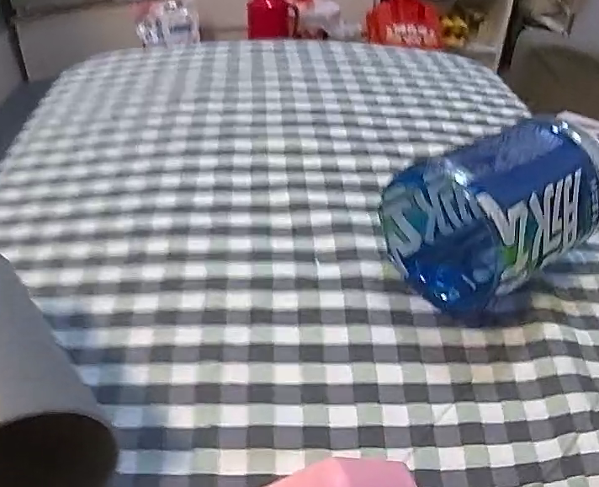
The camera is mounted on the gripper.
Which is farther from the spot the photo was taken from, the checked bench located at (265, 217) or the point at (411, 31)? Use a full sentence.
Comparing the point at (411, 31) and the checked bench located at (265, 217), the more distant object is the point at (411, 31).

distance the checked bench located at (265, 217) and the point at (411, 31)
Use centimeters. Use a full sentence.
The 3D distance between the checked bench located at (265, 217) and the point at (411, 31) comes to 154.0cm.

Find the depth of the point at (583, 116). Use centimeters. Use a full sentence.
From the lens, the point at (583, 116) is about 90.2cm away.

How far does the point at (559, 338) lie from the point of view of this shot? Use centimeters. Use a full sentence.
Measured from the camera, the point at (559, 338) is 21.3cm away.

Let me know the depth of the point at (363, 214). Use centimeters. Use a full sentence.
The camera sees the point at (363, 214) at a depth of 27.4cm.

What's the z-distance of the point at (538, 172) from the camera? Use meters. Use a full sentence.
The point at (538, 172) sits 0.202m from the camera.

